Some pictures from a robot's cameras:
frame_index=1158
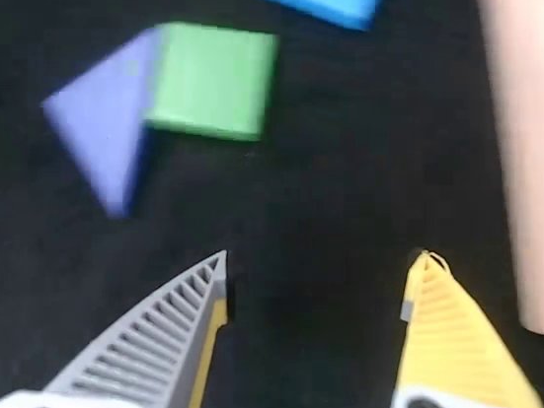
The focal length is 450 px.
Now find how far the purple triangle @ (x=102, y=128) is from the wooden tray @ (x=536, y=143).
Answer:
146 millimetres
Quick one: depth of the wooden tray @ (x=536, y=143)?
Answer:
152 millimetres
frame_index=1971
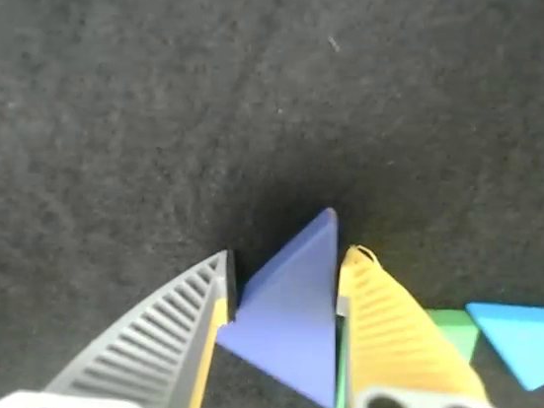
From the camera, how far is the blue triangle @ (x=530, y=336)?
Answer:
128 millimetres
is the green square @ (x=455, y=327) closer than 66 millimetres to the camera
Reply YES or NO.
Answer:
NO
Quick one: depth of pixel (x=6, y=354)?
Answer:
134 millimetres
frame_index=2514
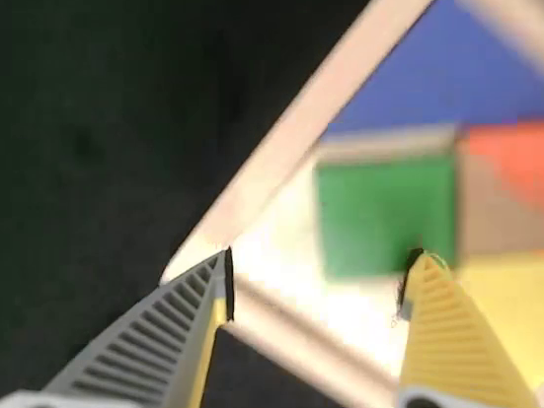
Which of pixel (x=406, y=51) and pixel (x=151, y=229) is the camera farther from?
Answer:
Pixel (x=151, y=229)
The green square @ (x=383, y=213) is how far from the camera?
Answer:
124 millimetres
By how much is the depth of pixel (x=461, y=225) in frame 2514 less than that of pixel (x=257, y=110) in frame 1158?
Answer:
25 millimetres
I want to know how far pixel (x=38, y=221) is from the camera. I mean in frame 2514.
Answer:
130 millimetres
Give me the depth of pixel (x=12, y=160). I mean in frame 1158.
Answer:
158 millimetres
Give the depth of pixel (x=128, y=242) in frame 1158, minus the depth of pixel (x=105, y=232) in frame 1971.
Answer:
44 millimetres
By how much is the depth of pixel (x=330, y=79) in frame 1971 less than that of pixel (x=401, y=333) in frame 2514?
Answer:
48 millimetres
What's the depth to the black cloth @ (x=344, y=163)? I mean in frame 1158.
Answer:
156 millimetres
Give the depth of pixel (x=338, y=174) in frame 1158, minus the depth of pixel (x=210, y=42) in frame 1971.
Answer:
66 millimetres
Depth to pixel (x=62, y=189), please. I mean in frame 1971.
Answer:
105 millimetres
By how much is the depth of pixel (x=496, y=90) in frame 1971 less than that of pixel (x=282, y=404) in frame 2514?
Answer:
58 millimetres
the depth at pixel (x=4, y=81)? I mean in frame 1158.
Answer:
160 millimetres
